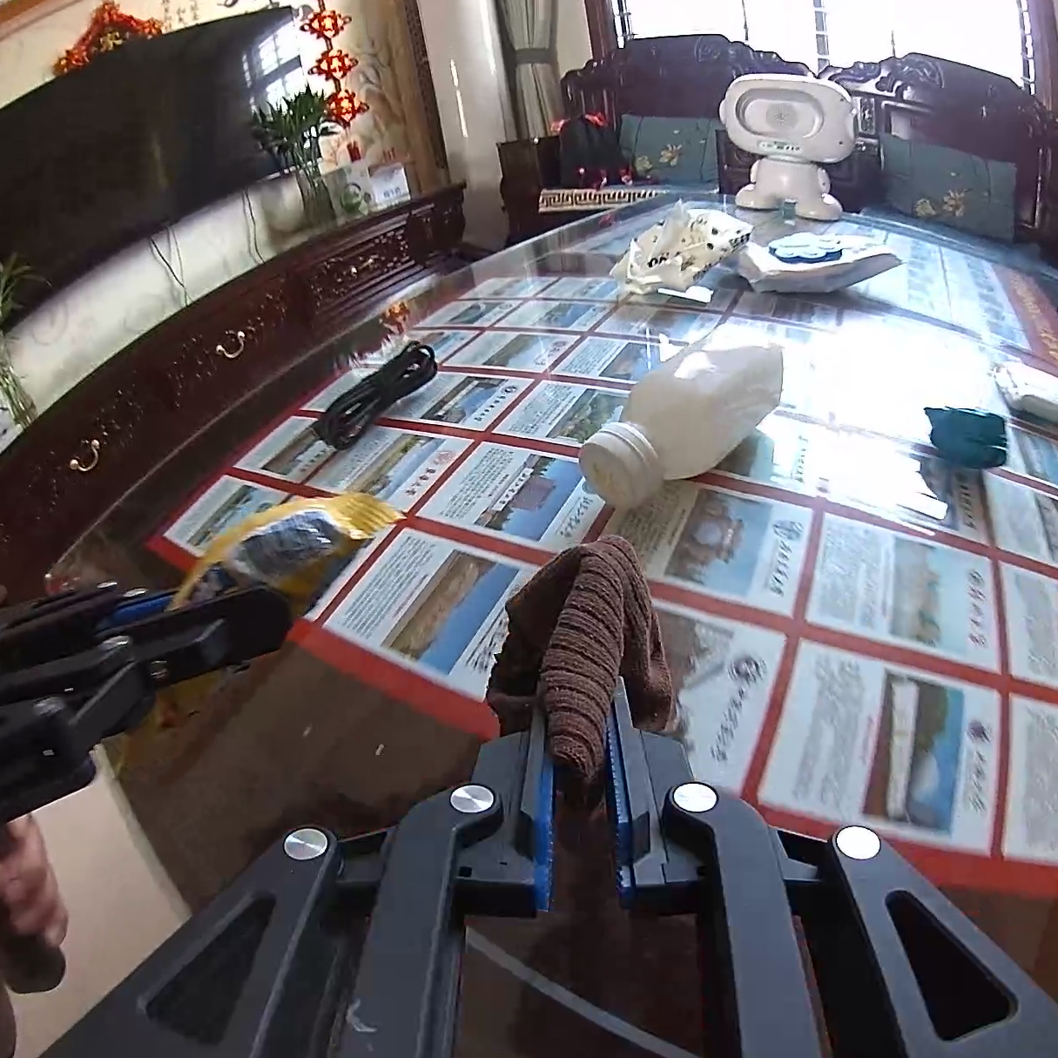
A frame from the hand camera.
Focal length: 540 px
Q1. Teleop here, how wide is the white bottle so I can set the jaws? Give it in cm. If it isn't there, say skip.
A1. 5.9 centimeters

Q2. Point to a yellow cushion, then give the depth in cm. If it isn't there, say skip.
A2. skip

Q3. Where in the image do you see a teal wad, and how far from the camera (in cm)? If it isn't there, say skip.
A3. (x=967, y=436), 24.6 centimeters

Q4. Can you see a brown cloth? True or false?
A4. true

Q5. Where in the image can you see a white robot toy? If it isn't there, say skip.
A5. (x=789, y=144)

